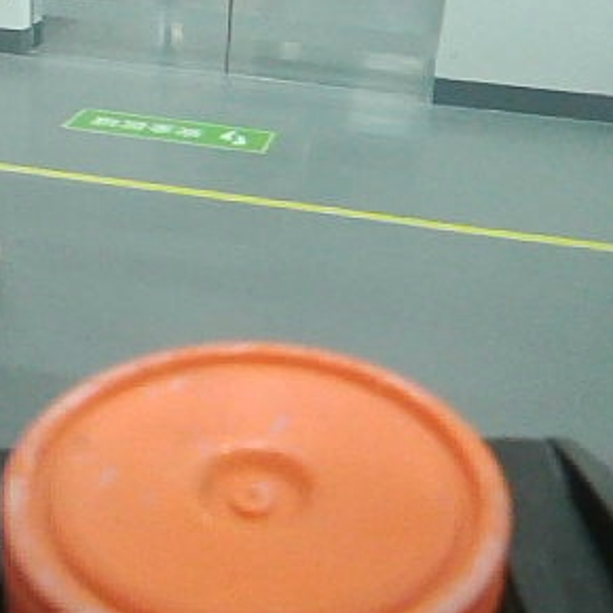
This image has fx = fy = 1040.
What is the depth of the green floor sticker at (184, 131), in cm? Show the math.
Real size ≈ 77.3 cm
Endpoints: (71, 117), (272, 143)
Size in pixels = √((272 − 71)² + (143 − 117)²) = 203 px
Distance = focal length × real size / size in pixels = 1040 × 77.3 / 203 = 396.0 cm
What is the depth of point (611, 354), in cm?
243.6
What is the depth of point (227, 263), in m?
2.77
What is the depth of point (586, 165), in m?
3.81
